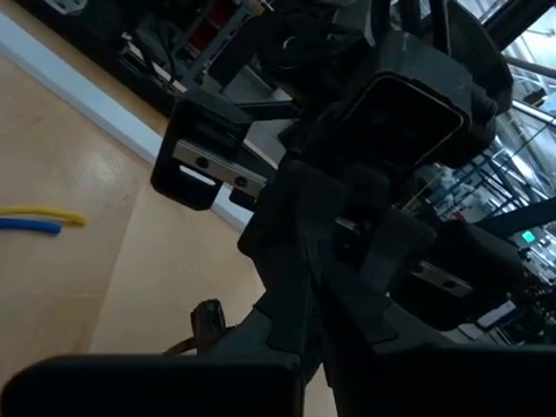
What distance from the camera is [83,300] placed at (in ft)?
0.643

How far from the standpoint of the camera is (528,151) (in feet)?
12.643

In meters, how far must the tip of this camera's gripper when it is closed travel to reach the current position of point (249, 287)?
0.232

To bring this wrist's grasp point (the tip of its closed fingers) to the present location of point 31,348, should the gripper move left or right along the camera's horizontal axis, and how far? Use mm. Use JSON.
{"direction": "left", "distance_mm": 116}

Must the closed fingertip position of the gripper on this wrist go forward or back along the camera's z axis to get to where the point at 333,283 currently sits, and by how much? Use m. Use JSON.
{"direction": "back", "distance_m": 0.024}

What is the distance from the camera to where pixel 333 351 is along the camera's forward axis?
84 millimetres

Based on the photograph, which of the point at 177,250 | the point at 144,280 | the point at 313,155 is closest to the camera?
the point at 313,155

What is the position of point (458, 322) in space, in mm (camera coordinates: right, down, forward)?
(101, 64, 210)

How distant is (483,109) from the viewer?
16.8 centimetres

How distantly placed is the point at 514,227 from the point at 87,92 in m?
0.621

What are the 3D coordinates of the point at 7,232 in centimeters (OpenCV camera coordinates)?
(-14.0, 1.2, 19.0)

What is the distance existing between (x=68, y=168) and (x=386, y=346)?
0.267 meters

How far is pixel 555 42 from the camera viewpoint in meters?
3.346

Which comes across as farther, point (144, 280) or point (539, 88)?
point (539, 88)

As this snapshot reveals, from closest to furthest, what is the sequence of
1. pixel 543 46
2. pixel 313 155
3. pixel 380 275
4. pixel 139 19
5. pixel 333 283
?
1. pixel 333 283
2. pixel 380 275
3. pixel 313 155
4. pixel 139 19
5. pixel 543 46

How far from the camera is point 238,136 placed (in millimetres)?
177

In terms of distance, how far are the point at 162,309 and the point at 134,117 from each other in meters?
0.231

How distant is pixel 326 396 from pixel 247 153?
220mm

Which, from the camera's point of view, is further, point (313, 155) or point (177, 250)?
point (177, 250)

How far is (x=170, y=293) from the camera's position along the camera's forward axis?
0.823ft

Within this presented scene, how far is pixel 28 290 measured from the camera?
0.177 m

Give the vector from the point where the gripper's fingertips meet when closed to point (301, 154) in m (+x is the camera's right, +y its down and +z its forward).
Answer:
(0.002, -0.045, 0.066)

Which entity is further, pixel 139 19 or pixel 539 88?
pixel 539 88

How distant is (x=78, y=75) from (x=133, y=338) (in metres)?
0.275

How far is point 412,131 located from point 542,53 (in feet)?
14.384

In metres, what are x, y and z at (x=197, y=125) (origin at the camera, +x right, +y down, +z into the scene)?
(-0.037, -0.038, 0.173)

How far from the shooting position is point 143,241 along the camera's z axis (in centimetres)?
26.7
